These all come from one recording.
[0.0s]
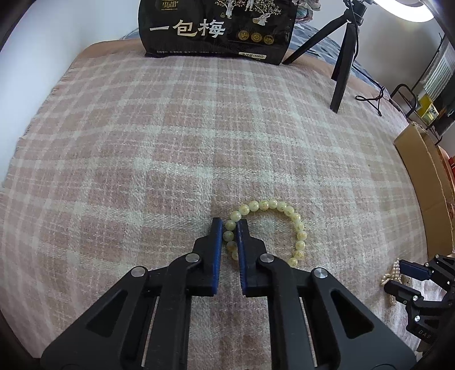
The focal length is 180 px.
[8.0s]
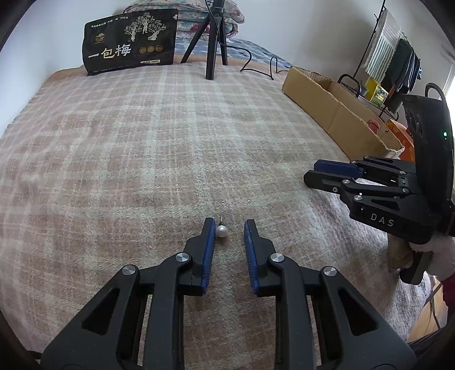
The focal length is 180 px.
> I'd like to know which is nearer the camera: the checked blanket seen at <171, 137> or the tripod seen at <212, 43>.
checked blanket
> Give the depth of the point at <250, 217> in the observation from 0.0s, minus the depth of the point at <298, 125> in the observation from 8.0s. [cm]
-12.5
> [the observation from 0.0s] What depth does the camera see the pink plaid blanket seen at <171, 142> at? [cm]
13.7
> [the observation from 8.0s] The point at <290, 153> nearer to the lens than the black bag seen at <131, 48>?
yes
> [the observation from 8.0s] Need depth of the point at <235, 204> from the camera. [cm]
13.9
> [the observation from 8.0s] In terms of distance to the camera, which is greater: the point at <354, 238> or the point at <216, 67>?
point at <216, 67>
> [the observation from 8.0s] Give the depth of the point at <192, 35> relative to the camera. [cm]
77.5
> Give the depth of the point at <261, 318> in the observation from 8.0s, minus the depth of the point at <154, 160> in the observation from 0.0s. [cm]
-3.9
